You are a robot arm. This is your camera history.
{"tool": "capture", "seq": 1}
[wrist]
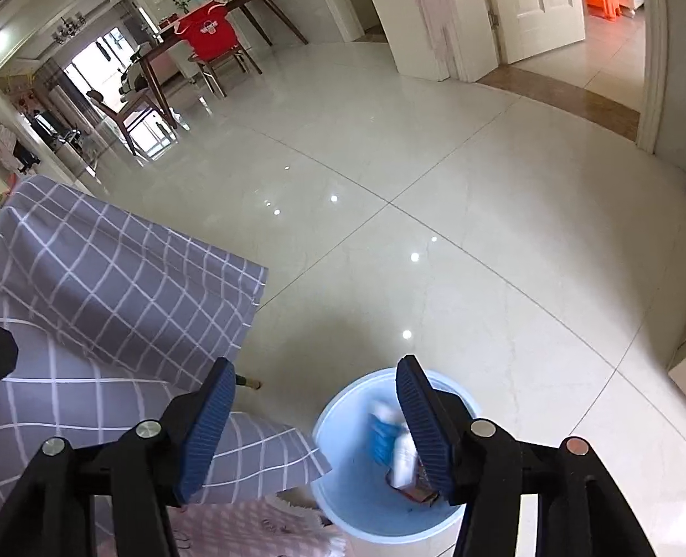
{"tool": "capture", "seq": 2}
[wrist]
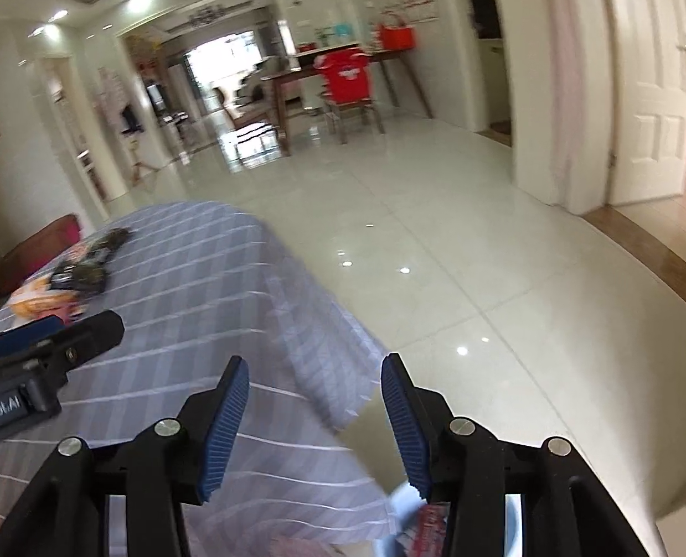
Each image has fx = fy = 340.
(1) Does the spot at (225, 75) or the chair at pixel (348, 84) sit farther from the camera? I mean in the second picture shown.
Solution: the spot at (225, 75)
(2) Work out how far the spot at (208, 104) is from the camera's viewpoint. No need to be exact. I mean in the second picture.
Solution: 417 centimeters
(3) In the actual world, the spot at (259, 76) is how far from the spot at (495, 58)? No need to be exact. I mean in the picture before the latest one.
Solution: 215 centimeters
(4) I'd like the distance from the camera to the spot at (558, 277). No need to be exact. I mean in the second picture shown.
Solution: 110 centimeters
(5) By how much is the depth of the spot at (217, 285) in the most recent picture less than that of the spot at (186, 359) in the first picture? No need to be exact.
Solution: 10 centimeters
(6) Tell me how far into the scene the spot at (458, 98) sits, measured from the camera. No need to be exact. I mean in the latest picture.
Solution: 231 centimeters
